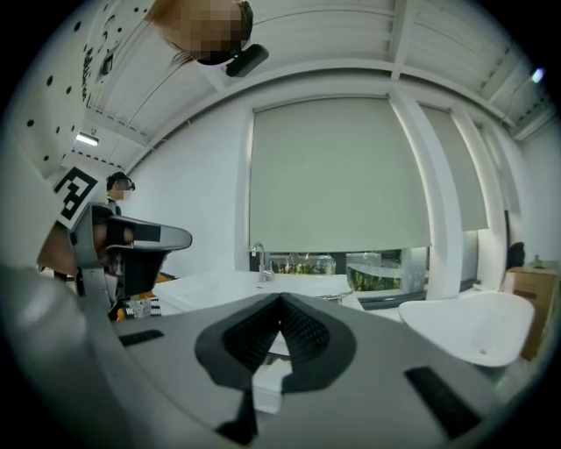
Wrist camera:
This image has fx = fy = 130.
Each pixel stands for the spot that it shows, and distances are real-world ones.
the spot at <400, 278> ↔ the spot at <320, 279> distance ... 118.4 cm
the spot at <245, 231> depth from viewpoint ... 110.7 cm
the spot at <241, 186> depth value ... 106.0 cm
camera range to the spot at <400, 278> ... 112.7 cm
the spot at <312, 239> distance from viewpoint ... 97.7 cm
closest between the spot at <344, 138> and the spot at <320, 279> ... the spot at <320, 279>
3D distance between the spot at <344, 138> and the spot at <241, 186> ... 97.9 cm
Euclidean distance the spot at <245, 231> to the spot at <312, 239> ... 55.6 cm
